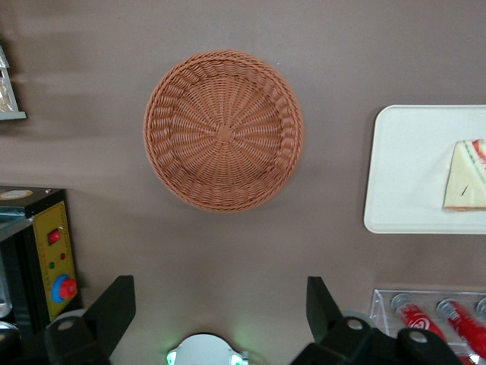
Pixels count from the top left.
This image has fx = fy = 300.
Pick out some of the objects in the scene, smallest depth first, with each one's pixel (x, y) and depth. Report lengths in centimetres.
1. black and yellow machine: [38, 281]; 56.0 cm
2. brown wicker basket: [223, 131]; 57.1 cm
3. white rectangular tray: [413, 146]; 58.3 cm
4. red soda can: [458, 316]; 63.7 cm
5. red soda can: [404, 304]; 65.0 cm

